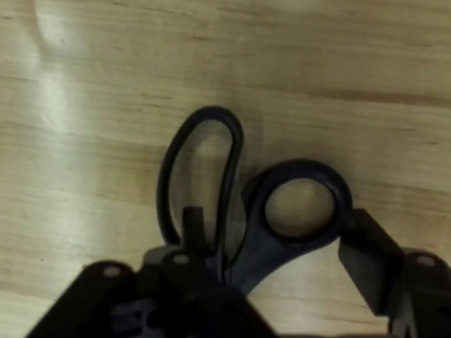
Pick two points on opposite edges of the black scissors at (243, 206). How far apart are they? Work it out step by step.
True size: about 7.3 cm
Edge pixels: (162, 161), (317, 248)
Size in pixels = sqrt((317 - 162)^2 + (248 - 161)^2) = 178 px
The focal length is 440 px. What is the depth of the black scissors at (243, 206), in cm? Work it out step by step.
Depth = focal length * true size / size in pixels = 440 * 7.3 / 178 = 18.0 cm
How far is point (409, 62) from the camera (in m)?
0.164
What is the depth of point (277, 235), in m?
0.179
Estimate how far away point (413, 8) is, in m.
0.160
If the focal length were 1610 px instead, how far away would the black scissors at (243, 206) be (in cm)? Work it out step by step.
Depth = focal length * true size / size in pixels = 1610 * 7.3 / 178 = 66.0 cm
